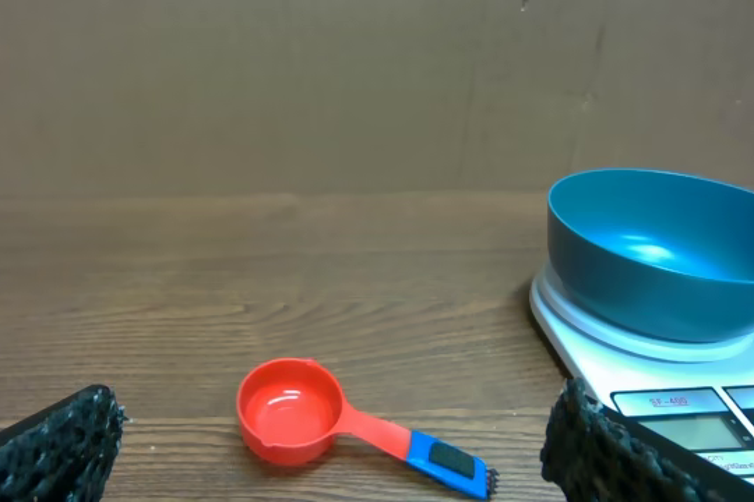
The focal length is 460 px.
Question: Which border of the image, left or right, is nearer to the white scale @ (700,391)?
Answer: right

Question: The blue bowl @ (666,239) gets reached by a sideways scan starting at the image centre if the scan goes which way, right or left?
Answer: right

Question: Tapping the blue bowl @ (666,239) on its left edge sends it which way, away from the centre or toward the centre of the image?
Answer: away from the centre

